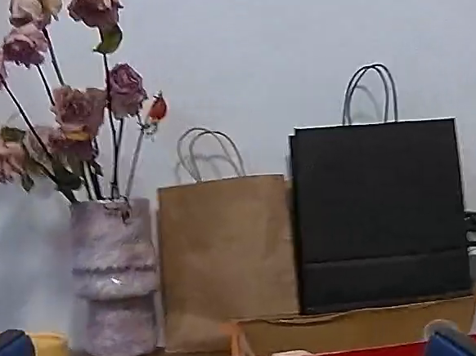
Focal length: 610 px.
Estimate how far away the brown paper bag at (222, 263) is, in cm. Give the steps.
True span ≈ 20.7 cm
Opposite edges: (161, 267), (293, 259)
Span in pixels = √((293 - 161)² + (267 - 259)²) = 132 px
Distance from the camera = focal length × true span / span in pixels = 610 × 20.7 / 132 = 95.7 cm
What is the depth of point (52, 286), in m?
1.006
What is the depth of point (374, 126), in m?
0.892
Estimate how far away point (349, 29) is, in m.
1.008
